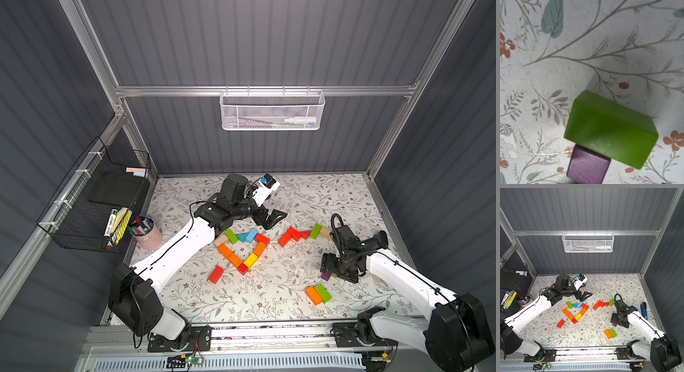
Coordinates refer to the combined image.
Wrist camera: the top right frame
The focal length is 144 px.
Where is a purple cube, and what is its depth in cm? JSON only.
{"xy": [586, 172], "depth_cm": 11.2}
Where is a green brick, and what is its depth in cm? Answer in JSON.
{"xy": [610, 129], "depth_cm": 9.7}
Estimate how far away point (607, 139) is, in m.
0.10
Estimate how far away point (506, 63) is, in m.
0.12
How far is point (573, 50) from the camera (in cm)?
11.3
